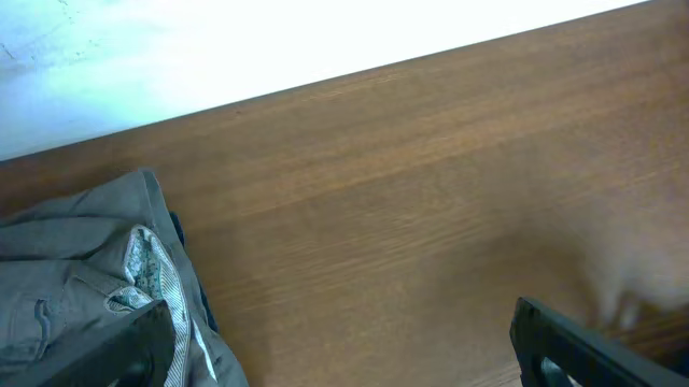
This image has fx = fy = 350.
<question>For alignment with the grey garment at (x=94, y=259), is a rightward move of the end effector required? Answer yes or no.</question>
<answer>no</answer>
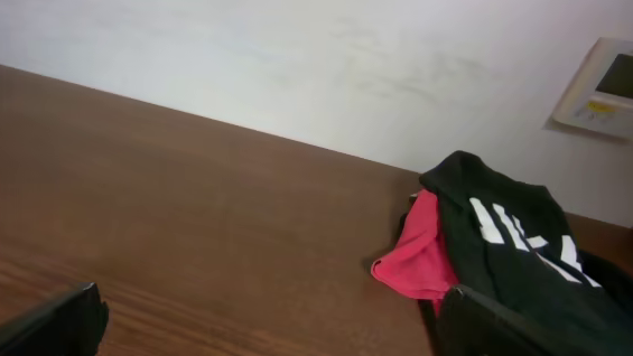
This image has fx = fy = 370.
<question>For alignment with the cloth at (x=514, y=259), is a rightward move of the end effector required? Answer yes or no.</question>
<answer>yes</answer>
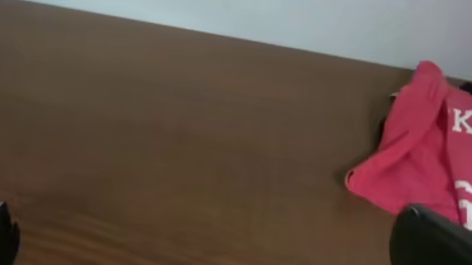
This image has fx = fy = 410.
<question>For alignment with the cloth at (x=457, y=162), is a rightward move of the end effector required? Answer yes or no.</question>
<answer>yes</answer>
